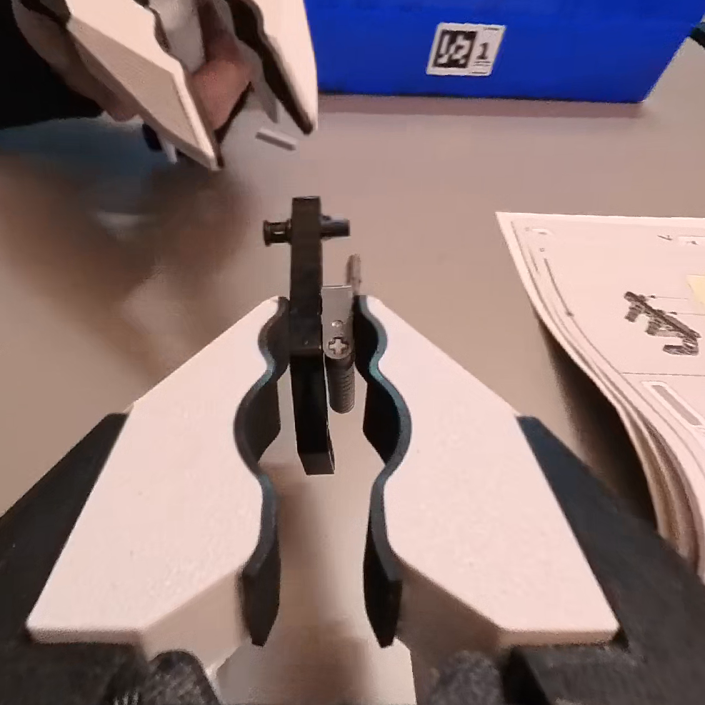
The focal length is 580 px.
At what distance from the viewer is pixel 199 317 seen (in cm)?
22.9

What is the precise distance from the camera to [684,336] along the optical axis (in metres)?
0.25

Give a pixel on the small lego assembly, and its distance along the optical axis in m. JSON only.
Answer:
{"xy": [313, 336], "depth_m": 0.137}

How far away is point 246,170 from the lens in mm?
296

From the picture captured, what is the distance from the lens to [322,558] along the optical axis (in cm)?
17.5

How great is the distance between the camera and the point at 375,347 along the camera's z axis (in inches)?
4.58

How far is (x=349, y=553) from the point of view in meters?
0.18

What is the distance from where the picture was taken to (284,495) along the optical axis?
18.6 centimetres

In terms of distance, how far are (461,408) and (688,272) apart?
241 mm

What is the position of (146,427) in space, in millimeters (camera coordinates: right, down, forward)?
(-33, 12, 89)

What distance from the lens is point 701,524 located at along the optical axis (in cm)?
16.6

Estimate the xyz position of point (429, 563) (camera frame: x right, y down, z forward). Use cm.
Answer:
(0.9, 2.6, 7.1)
